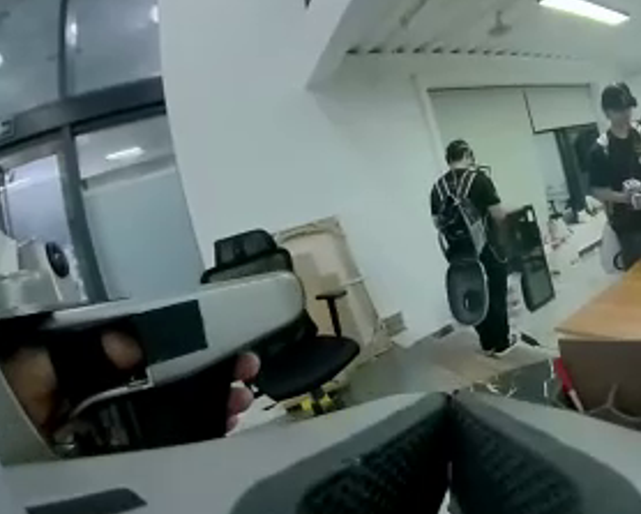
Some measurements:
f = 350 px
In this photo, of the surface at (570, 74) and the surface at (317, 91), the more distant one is the surface at (570, 74).
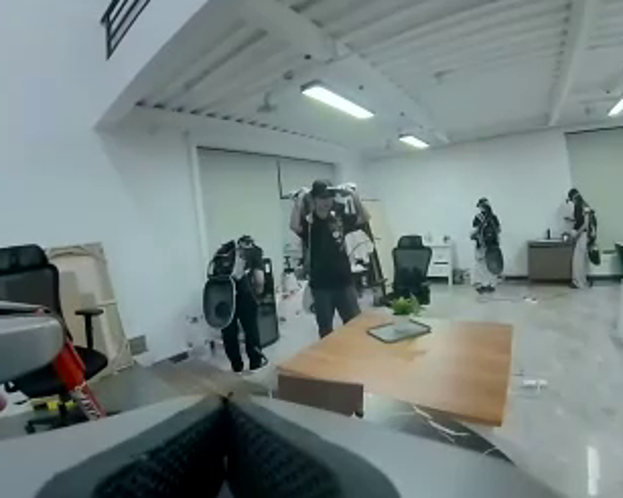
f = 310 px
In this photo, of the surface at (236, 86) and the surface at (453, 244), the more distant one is the surface at (453, 244).
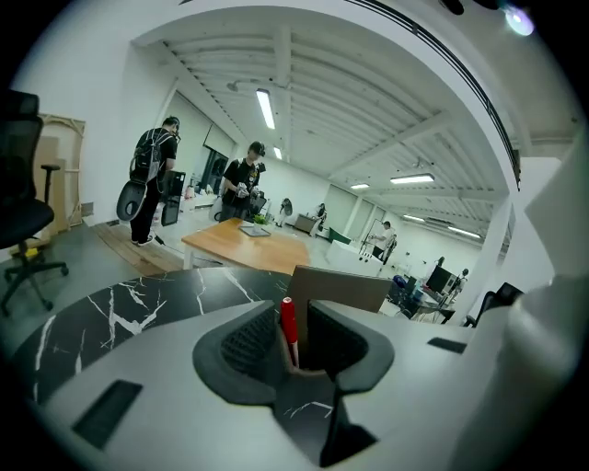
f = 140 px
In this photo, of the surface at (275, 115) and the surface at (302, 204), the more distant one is the surface at (302, 204).
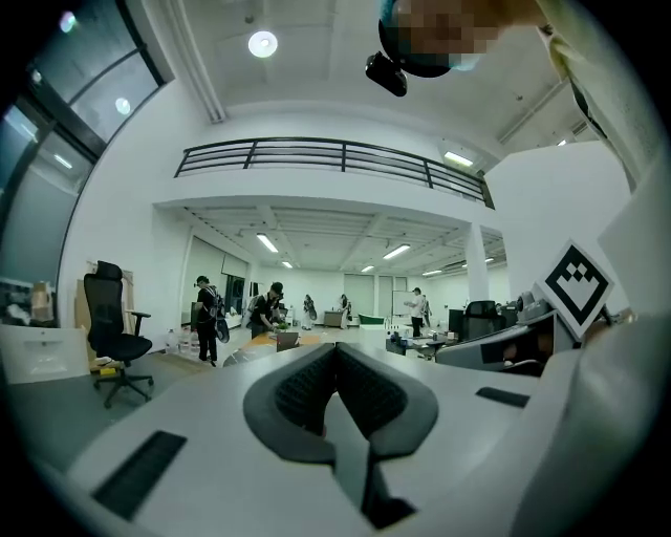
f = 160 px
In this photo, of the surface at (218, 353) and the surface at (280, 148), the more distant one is the surface at (218, 353).
